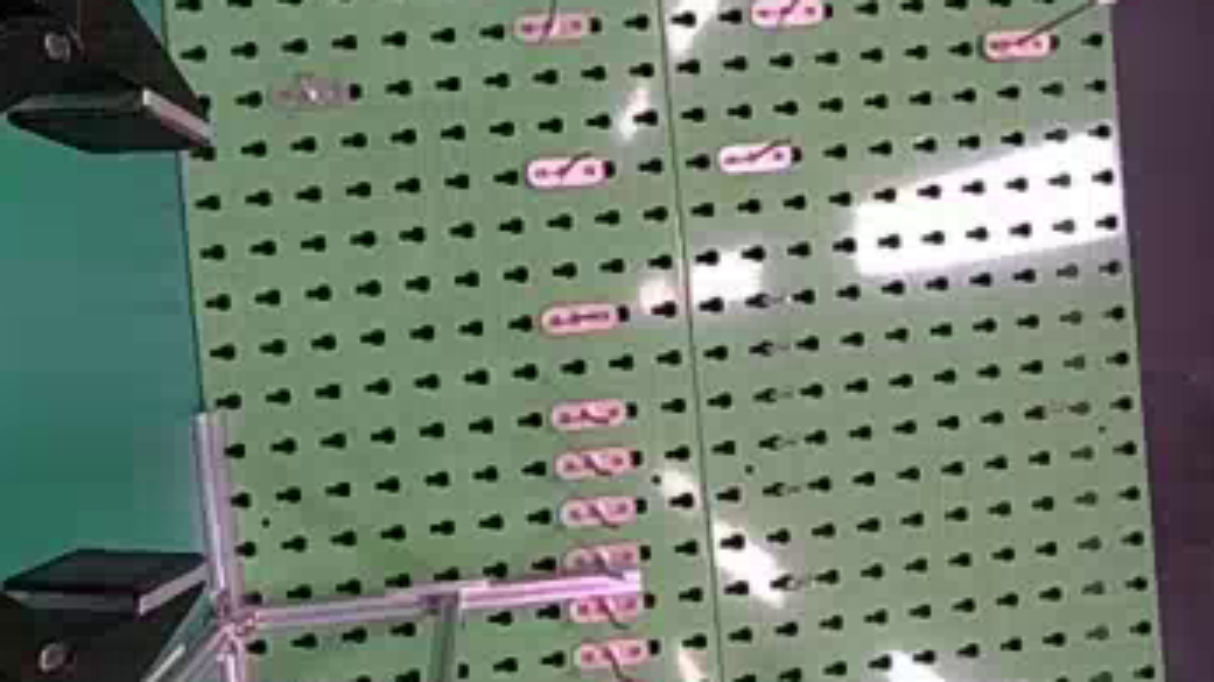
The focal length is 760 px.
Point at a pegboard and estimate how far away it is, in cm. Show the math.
Position in the image: (827, 337)
Endpoints: (201, 342), (1135, 342)
Size in the image = 1135 − 201 = 934 px
Real size ≈ 99.2 cm
Distance from the camera = focal length × real size ÷ size in the image = 760 × 99.2 ÷ 934 = 80.7 cm
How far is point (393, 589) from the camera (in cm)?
76.3
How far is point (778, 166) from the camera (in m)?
0.788
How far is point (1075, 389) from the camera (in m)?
0.815
